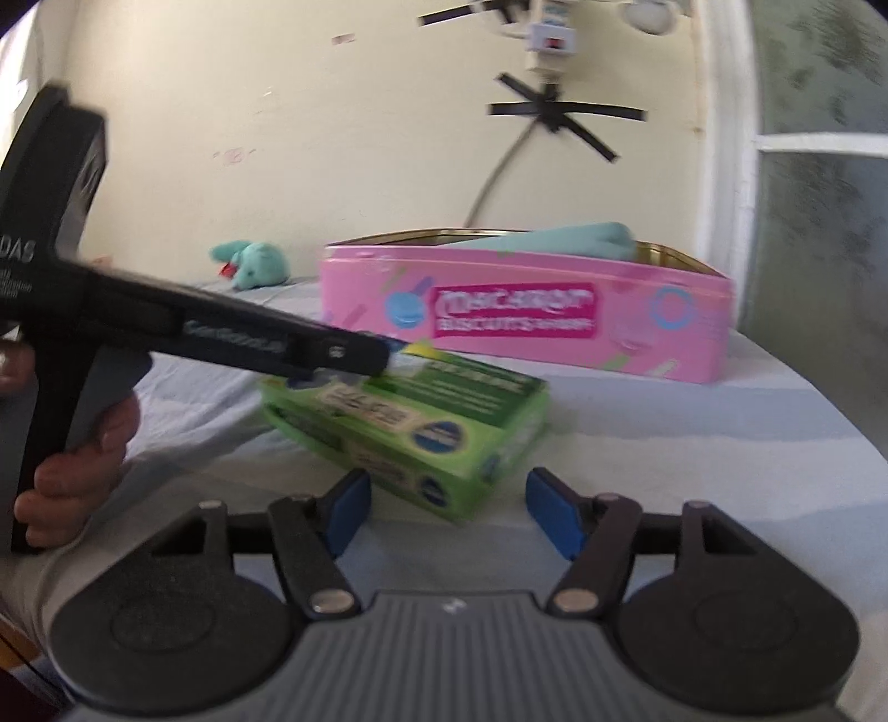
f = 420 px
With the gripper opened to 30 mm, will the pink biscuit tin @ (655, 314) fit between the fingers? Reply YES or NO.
NO

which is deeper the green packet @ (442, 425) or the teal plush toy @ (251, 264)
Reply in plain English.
Of the two, the green packet @ (442, 425) and the teal plush toy @ (251, 264), the farther is the teal plush toy.

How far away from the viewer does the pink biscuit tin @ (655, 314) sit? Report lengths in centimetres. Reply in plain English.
Along the camera's viewing axis, the pink biscuit tin @ (655, 314) is 23.3 cm out.

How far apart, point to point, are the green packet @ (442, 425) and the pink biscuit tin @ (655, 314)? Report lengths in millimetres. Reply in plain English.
A straight line from the green packet @ (442, 425) to the pink biscuit tin @ (655, 314) would be 166 mm long.

